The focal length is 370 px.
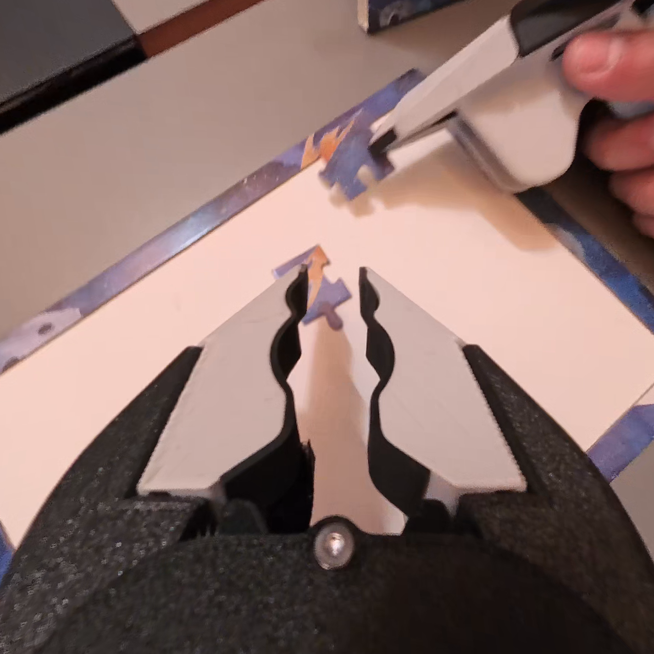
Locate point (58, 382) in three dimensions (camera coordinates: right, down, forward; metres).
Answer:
(-0.120, 0.024, 0.173)

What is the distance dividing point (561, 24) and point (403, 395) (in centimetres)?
13.5

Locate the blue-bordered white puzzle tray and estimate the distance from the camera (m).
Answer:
(194,228), 0.186 m

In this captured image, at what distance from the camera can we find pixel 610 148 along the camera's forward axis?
144 millimetres

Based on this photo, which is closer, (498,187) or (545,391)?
(545,391)

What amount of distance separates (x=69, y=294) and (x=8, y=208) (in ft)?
0.196

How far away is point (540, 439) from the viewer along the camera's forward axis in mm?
71

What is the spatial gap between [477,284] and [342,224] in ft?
0.239

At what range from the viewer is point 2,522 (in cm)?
16.2

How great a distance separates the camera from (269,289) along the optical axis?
0.116 m

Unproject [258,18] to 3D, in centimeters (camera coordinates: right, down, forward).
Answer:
(-4.0, -18.5, 21.2)

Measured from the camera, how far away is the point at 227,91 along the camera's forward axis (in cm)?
20.2

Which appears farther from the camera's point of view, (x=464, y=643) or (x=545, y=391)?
(x=545, y=391)

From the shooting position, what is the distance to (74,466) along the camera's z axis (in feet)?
0.226

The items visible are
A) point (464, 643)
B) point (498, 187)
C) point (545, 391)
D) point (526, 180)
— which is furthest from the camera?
point (498, 187)

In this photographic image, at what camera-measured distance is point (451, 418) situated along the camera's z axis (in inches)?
2.96

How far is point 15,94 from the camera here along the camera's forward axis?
0.672 ft

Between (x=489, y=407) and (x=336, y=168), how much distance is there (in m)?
0.136
